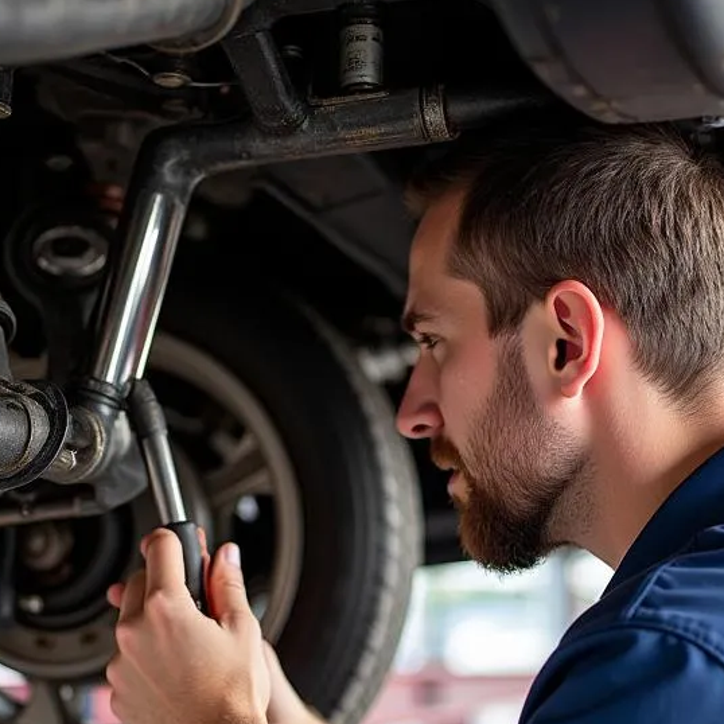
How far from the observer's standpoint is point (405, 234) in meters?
1.28

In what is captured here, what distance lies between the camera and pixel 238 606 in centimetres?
104

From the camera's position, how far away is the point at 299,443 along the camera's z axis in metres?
1.30

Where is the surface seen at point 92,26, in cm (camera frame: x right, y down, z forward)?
(-10, -13, 59)

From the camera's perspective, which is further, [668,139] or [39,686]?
[39,686]

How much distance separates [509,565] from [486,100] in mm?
351

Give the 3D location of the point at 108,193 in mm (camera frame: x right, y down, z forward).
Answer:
(-206, -136, 1231)

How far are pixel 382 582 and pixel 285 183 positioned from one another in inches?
14.2

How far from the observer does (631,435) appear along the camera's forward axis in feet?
3.14

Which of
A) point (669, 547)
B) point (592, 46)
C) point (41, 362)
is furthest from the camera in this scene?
point (41, 362)

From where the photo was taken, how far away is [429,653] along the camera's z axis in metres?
7.65

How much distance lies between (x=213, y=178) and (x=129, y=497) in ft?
0.86

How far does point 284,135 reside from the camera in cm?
92

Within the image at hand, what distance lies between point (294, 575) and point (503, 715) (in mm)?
6337

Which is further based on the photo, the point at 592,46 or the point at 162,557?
the point at 162,557

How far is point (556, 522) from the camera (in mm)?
1011

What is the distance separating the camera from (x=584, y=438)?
3.16 feet

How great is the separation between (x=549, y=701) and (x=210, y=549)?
626mm

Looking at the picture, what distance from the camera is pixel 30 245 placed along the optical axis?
1.23 m

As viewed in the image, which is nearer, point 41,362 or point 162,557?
point 162,557

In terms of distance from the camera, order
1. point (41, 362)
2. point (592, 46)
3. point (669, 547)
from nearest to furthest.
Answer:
1. point (592, 46)
2. point (669, 547)
3. point (41, 362)

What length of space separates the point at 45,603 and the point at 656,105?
81 centimetres

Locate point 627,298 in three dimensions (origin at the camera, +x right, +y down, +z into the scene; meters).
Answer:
(0.17, -0.04, 0.96)
